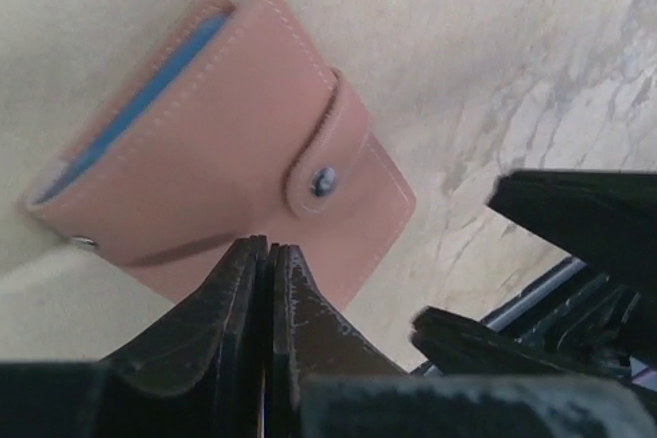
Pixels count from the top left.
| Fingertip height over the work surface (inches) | 1.3 |
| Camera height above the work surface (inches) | 5.5 |
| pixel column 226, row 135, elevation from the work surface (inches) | 0.7 |
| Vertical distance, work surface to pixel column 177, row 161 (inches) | 0.7 |
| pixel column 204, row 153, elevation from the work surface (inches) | 0.7 |
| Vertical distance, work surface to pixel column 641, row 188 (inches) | 3.6 |
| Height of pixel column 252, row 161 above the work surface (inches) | 0.7 |
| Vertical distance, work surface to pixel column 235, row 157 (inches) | 0.7 |
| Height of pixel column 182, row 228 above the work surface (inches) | 0.6 |
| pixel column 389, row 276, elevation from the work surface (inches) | 0.0 |
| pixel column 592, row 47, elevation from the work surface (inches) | 0.0 |
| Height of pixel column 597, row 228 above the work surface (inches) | 3.2 |
